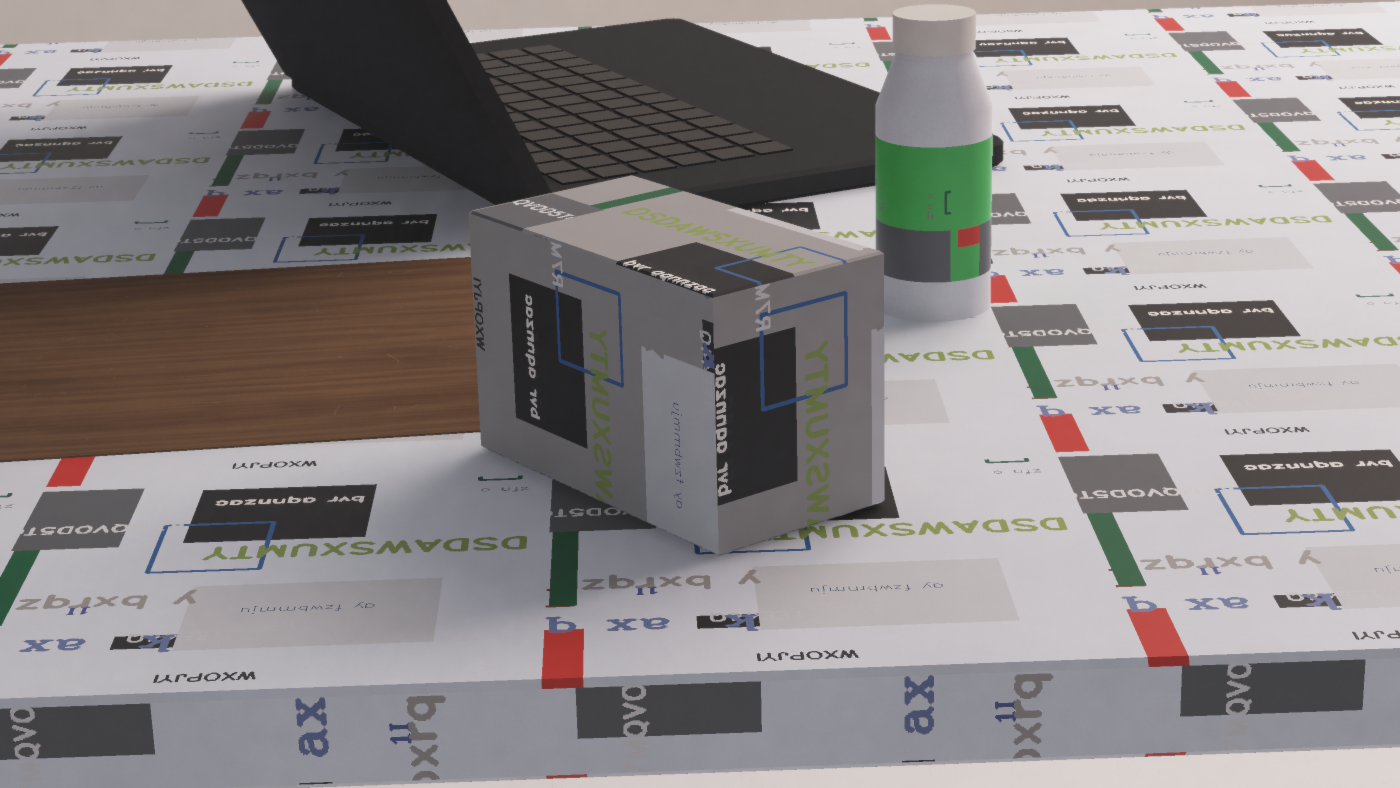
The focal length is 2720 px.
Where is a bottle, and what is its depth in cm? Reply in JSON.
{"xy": [934, 168], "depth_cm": 97.8}
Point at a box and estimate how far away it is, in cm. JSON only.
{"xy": [681, 358], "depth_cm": 78.1}
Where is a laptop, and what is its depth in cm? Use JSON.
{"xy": [579, 102], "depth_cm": 129.0}
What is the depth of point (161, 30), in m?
3.435
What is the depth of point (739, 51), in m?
1.395
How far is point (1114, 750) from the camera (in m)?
0.725
